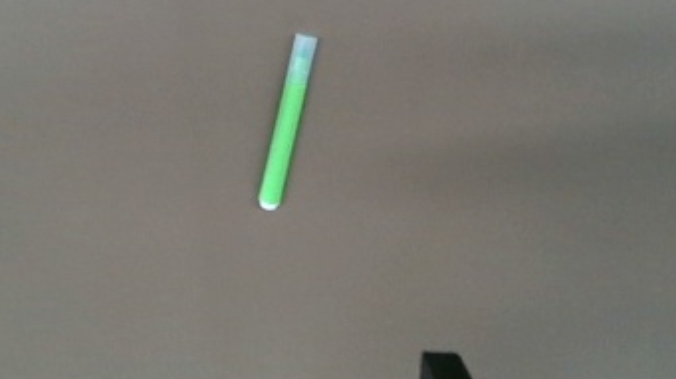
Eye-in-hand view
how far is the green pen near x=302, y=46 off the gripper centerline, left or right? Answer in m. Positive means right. 0.050
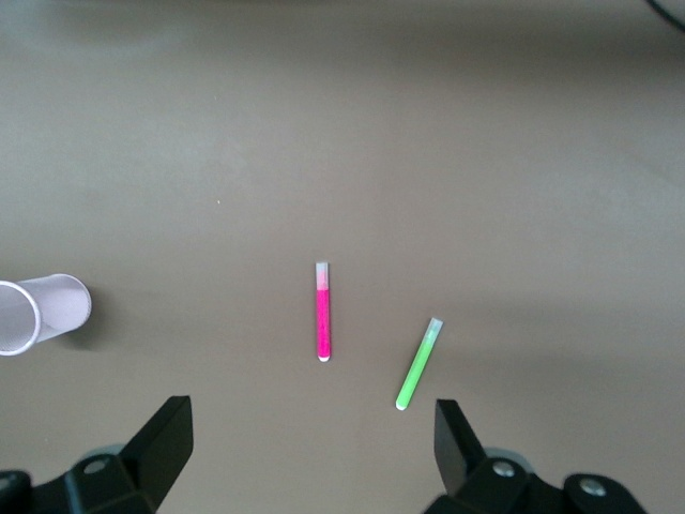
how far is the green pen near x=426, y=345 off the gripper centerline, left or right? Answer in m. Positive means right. 0.121
